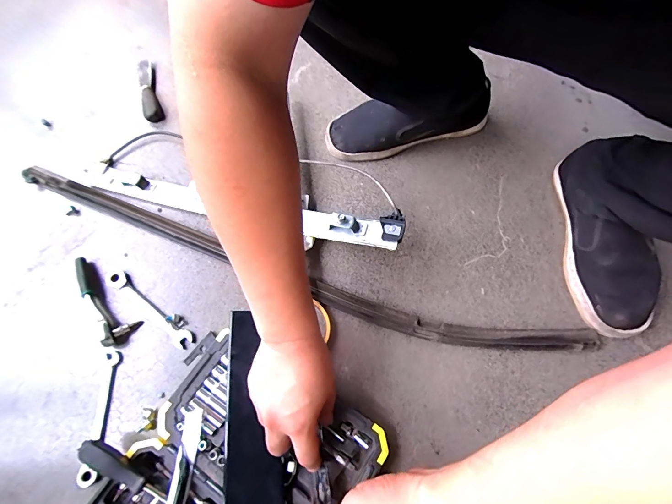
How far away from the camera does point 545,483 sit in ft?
0.701

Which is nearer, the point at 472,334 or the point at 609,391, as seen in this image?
the point at 609,391

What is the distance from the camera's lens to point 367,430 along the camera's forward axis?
1.304 feet

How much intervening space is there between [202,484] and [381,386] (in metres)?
0.237

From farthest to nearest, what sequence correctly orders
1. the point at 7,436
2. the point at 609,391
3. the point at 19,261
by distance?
the point at 19,261, the point at 7,436, the point at 609,391

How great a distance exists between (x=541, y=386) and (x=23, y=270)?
75.8cm

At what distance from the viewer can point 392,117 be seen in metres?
0.533

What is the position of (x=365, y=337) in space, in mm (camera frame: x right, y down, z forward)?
(42, 121, 466)

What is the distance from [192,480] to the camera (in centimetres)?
37.6

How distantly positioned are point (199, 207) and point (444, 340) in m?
0.427

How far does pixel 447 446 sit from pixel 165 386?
374mm

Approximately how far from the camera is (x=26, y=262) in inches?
19.79

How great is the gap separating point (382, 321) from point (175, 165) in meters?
0.440

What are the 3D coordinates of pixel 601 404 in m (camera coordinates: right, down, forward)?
(0.169, 0.097, 0.210)

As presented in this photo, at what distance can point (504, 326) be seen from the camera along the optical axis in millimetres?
465

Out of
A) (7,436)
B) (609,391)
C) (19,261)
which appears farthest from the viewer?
(19,261)

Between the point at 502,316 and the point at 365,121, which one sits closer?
the point at 502,316

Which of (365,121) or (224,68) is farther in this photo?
(365,121)

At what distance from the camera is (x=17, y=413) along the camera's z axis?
430mm

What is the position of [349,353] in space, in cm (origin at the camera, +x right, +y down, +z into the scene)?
(1.9, 14.1, 45.6)

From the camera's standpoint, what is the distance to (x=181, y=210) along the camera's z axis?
543mm

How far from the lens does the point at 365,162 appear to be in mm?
578

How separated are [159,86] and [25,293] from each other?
42.9 centimetres
